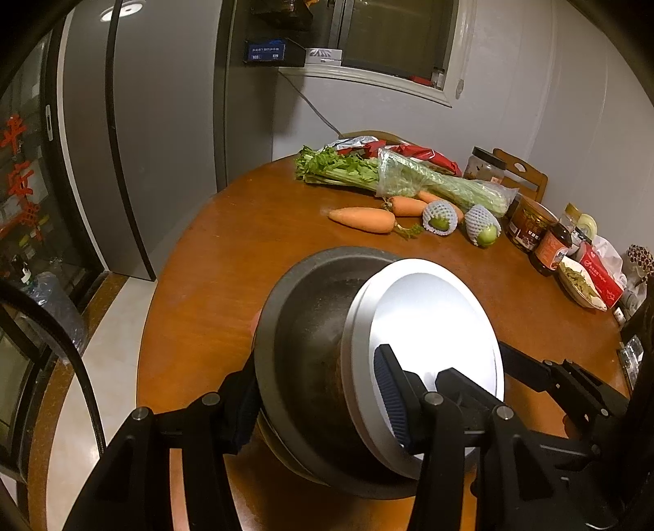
Query: Depth reading at the spot at (x=239, y=90), in cm?
Result: 64.3
Query: Tell me the distance from the viewpoint to the spot at (x=283, y=377). Use cm.
Result: 9.8
Query: Estimate the extra distance from the camera to the wooden counter @ (x=245, y=245) compared with the spot at (x=193, y=316). Use cm.
Result: 7.8
Query: I want to know how far the wooden counter @ (x=245, y=245) is from the spot at (x=176, y=318). Use cm.
Result: 12.0
Query: Would you say the spot at (x=182, y=177) or the spot at (x=176, y=318) is farther from the camera?
Result: spot at (x=182, y=177)
Query: Estimate how far from the lens the spot at (x=196, y=363) is. Use cm.
Result: 17.2
Query: I want to know how far the spot at (x=134, y=177) is from the camera. Use cm.
Result: 69.7
